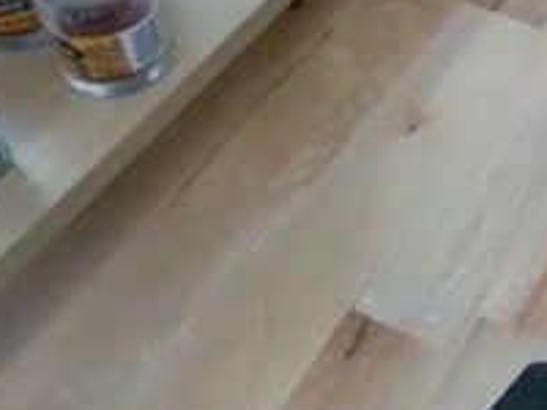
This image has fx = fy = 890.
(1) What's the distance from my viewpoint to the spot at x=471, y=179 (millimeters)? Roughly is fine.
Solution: Looking through the camera, the spot at x=471, y=179 is about 364 mm away.
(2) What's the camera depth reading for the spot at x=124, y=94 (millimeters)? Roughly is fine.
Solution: The camera sees the spot at x=124, y=94 at a depth of 350 mm.
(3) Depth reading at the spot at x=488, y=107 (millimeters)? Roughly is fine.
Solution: The spot at x=488, y=107 appears at a camera distance of 390 mm.
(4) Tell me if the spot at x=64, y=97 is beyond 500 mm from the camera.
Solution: no
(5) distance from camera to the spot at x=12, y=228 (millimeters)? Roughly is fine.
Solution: Seen from the camera, the spot at x=12, y=228 lies at a depth of 317 mm.
